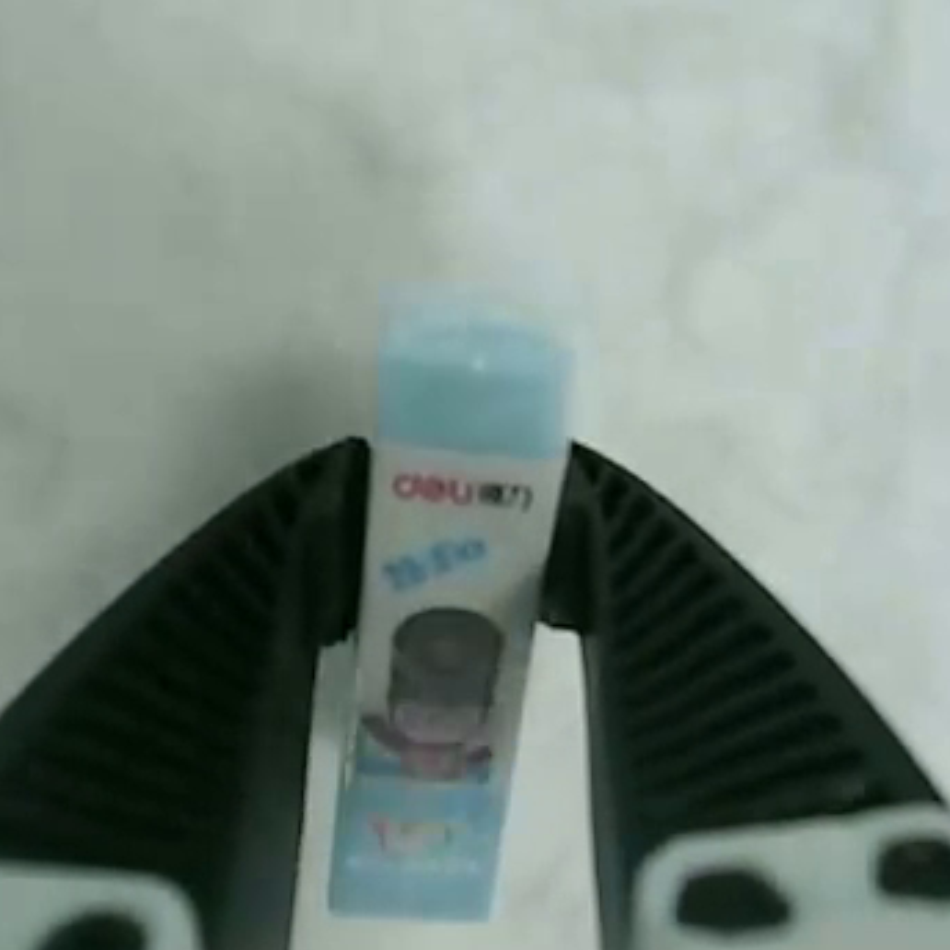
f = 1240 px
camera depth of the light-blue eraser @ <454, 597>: 12 centimeters
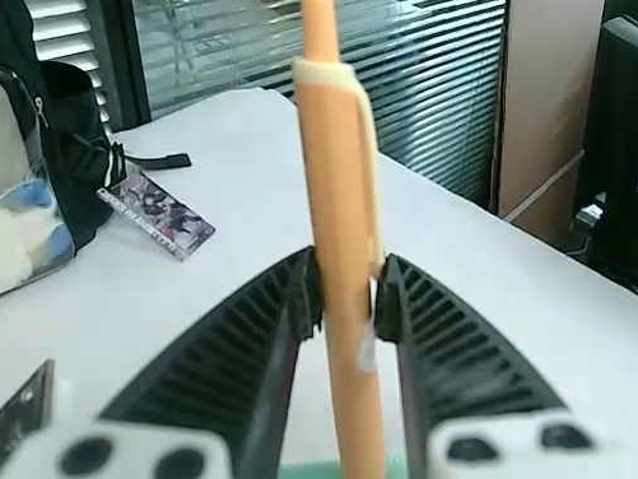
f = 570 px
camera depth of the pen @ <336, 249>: 13 centimeters
